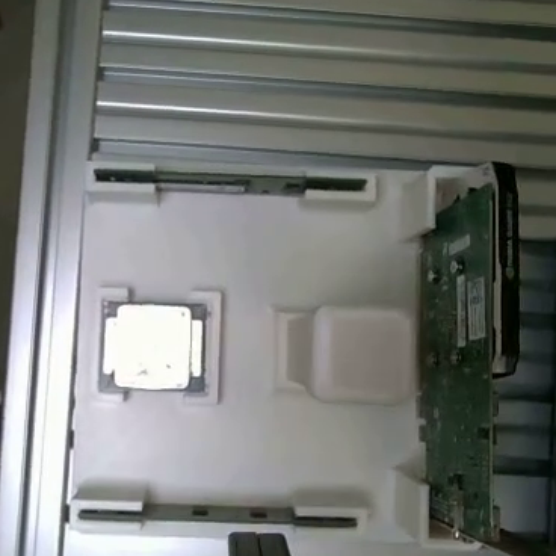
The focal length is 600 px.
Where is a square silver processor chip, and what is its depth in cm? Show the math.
Position in the image: (151, 342)
Edge pixels: (101, 346), (202, 348)
Apparent span = √((202 - 101)² + (348 - 346)²) = 101 px
Real span ≈ 5.1 cm
Depth = focal length · real span / apparent span = 600 · 5.1 / 101 = 30.3 cm
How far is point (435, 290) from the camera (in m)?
0.287
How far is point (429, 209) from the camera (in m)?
0.278
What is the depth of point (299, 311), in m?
0.311
